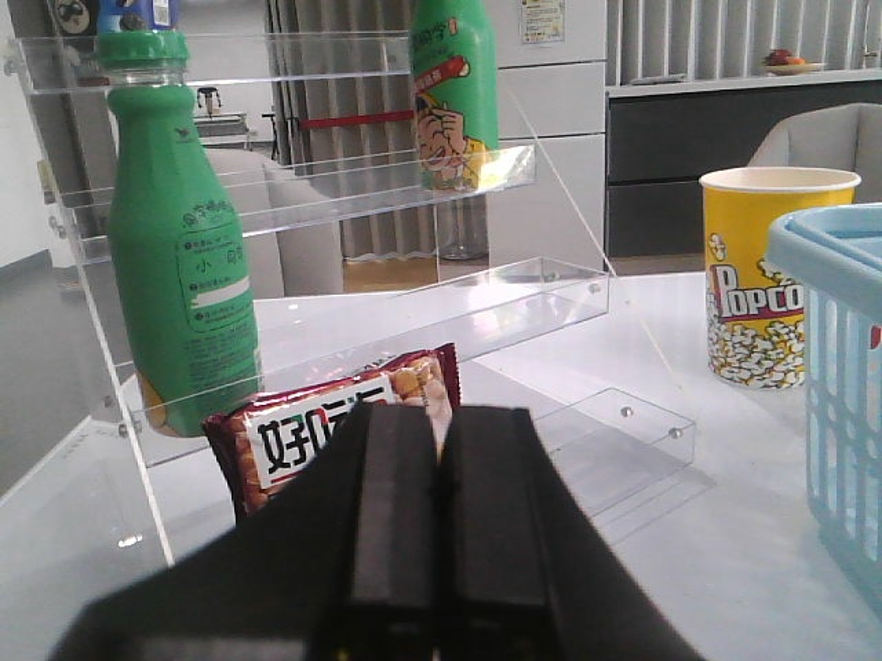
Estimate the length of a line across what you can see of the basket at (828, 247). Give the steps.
Real size ≈ 19.0 cm
Edge pixels: (824, 208), (824, 543)
Apparent size = 543 − 208 = 335 px
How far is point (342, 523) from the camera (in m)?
0.079
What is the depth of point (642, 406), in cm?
56.7
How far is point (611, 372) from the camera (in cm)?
63.8
